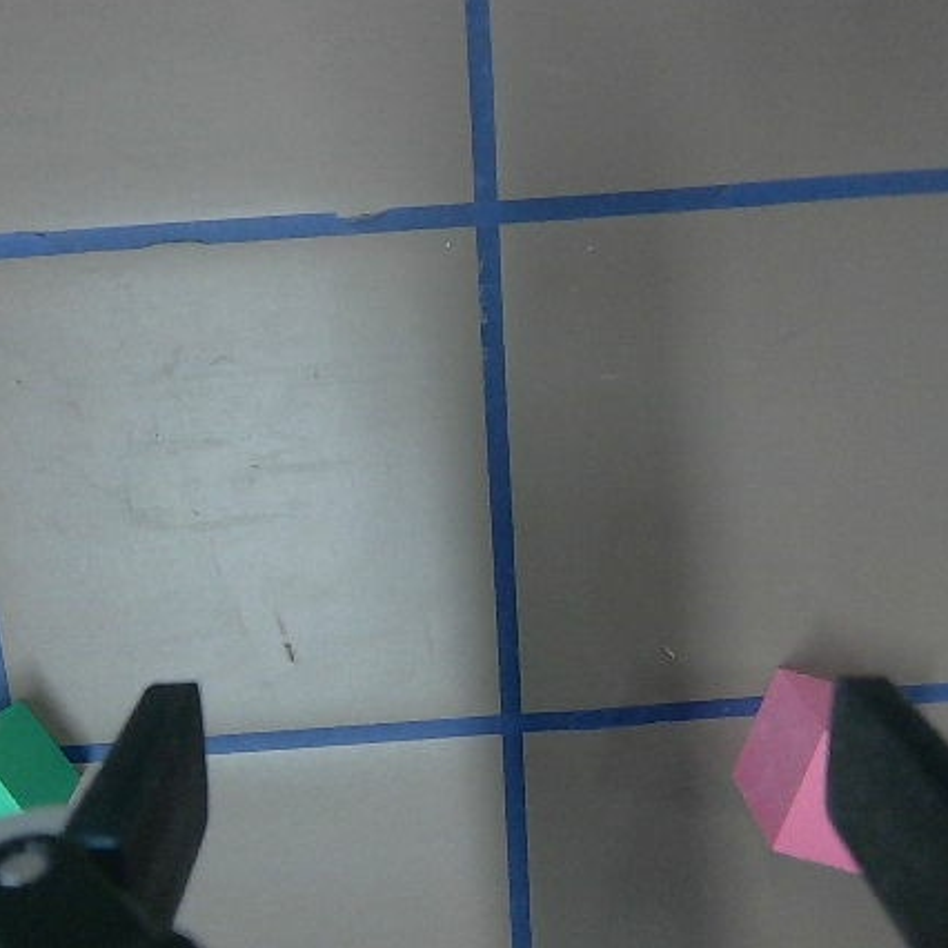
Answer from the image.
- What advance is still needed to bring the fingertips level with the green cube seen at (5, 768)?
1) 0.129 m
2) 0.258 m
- 2)
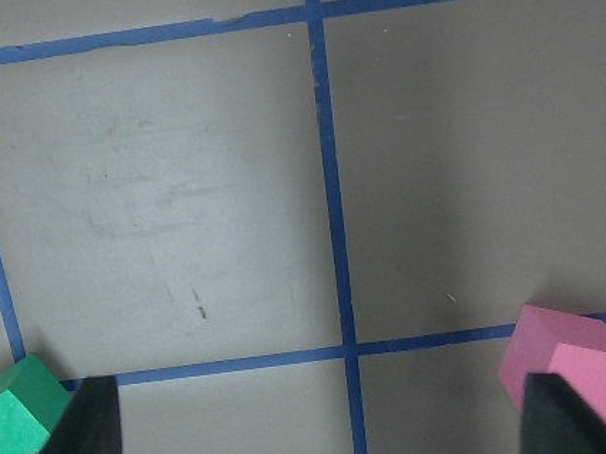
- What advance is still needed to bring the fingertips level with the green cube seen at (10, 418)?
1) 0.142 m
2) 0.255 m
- 2)
